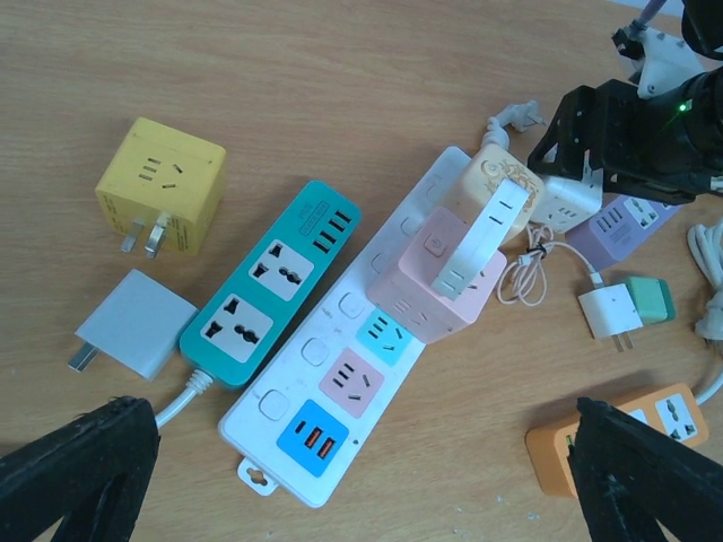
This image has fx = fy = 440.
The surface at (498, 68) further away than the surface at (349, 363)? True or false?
True

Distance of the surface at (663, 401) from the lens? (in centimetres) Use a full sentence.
From the lens, the surface at (663, 401) is about 36.0 cm away.

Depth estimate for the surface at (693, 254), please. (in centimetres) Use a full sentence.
The surface at (693, 254) has a depth from the camera of 48.5 cm.

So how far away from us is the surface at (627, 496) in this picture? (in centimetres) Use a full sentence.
The surface at (627, 496) lies at roughly 7.9 cm from the camera.

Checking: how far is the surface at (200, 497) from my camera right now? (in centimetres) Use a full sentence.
The camera sees the surface at (200, 497) at a depth of 26.2 cm.

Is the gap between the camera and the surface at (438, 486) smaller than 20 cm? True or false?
False

